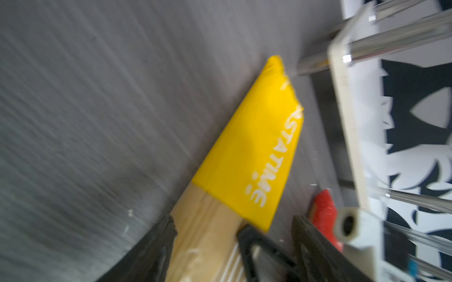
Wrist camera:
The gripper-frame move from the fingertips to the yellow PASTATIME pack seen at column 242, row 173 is 11 mm to the right, 1 mm up and 44 mm forward.
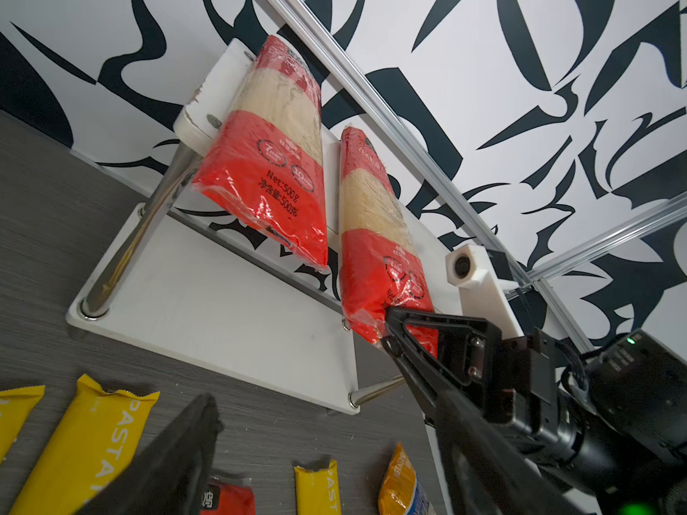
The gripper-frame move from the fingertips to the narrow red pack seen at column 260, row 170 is 34 mm to the left, 51 mm up and 101 mm forward.
